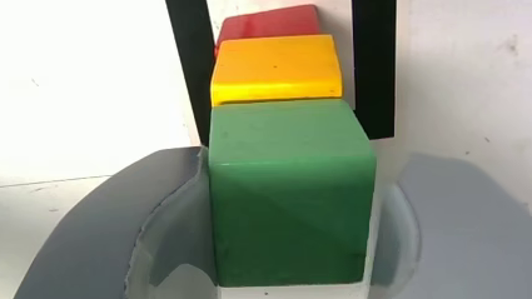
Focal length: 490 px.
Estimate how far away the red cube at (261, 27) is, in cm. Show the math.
Real size ≈ 4.1 cm
Edge pixels: (219, 37), (317, 16)
Size in pixels = sqrt((317 - 219)^2 + (37 - 16)^2) = 100 px
Depth = focal length * real size / size in pixels = 490 * 4.1 / 100 = 20.1 cm
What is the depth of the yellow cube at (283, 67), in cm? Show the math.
Real size ≈ 3.9 cm
Edge pixels: (213, 73), (340, 64)
Size in pixels = sqrt((340 - 213)^2 + (73 - 64)^2) = 127 px
Depth = focal length * real size / size in pixels = 490 * 3.9 / 127 = 15.0 cm
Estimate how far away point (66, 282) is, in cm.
8.2
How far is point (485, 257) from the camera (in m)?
0.07
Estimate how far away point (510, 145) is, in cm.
23.9
